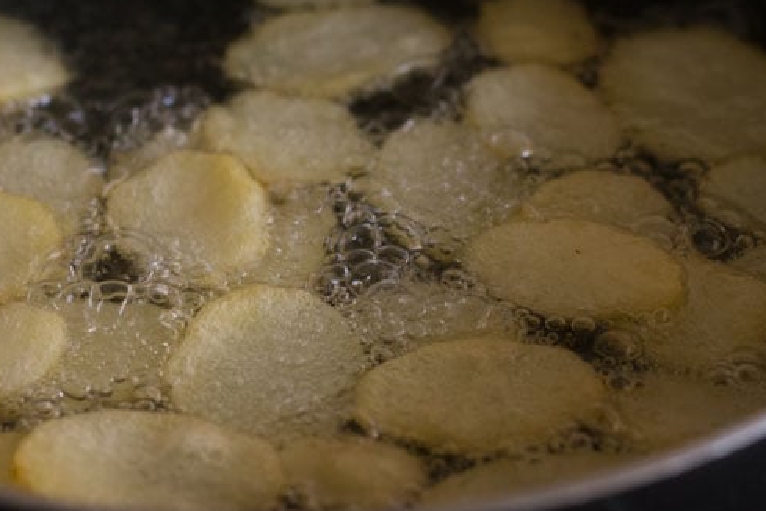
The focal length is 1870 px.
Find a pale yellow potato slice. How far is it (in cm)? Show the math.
Position in the image: (149, 463)
Endpoints: (18, 453), (281, 475)
Span in pixels = √((281 - 18)² + (475 - 453)²) = 264 px
Physical span ≈ 5.8 cm
Depth = focal length · physical span / span in pixels = 1870 · 5.8 / 264 = 41.1 cm
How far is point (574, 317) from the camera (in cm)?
46.3
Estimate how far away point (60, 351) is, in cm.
45.6
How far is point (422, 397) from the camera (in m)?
0.44
